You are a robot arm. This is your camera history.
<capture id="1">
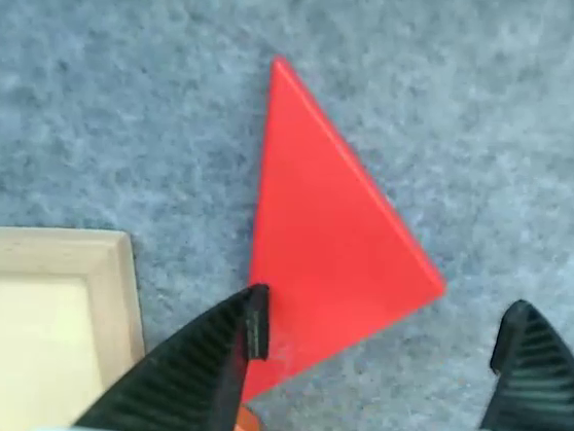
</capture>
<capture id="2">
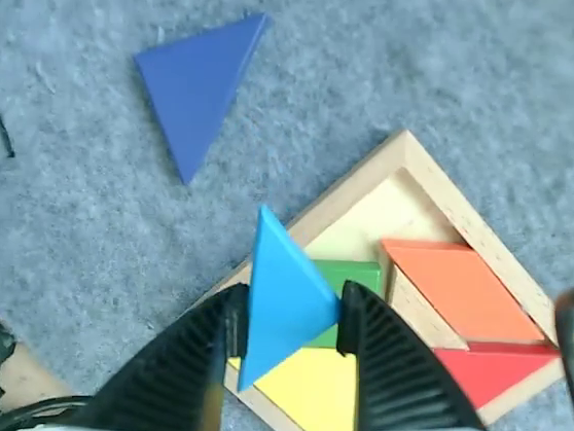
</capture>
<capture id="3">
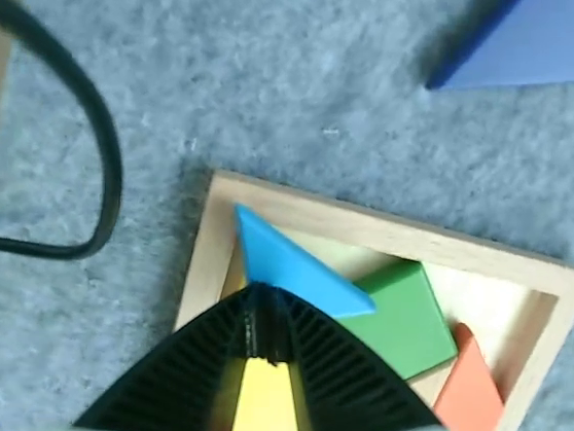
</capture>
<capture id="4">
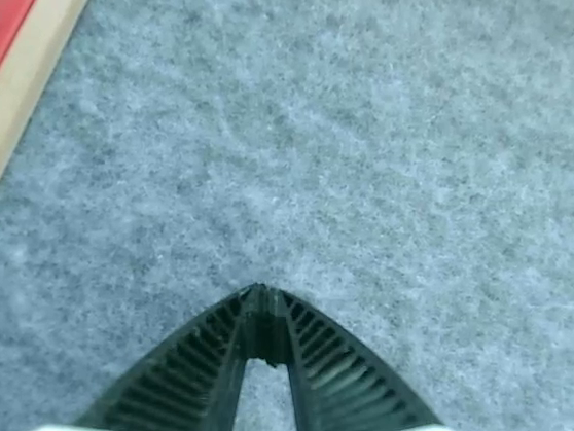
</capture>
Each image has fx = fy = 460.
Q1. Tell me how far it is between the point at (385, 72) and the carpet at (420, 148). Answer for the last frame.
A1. Roughly 0.031 meters.

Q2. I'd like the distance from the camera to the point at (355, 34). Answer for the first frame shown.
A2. Estimated at 0.106 meters.

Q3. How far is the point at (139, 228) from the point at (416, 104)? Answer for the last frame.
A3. I'd say 0.105 meters.

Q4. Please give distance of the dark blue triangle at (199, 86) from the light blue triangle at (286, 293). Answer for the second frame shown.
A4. It's about 0.077 meters.

